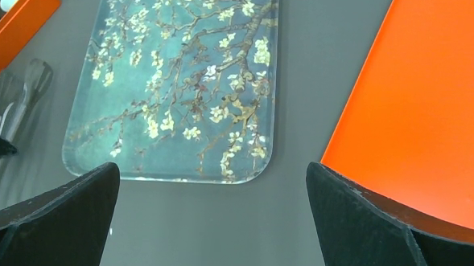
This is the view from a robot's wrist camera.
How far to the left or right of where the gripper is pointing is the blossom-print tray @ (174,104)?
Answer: 60 millimetres left or so.
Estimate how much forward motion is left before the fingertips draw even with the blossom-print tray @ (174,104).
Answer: 229 millimetres ahead.
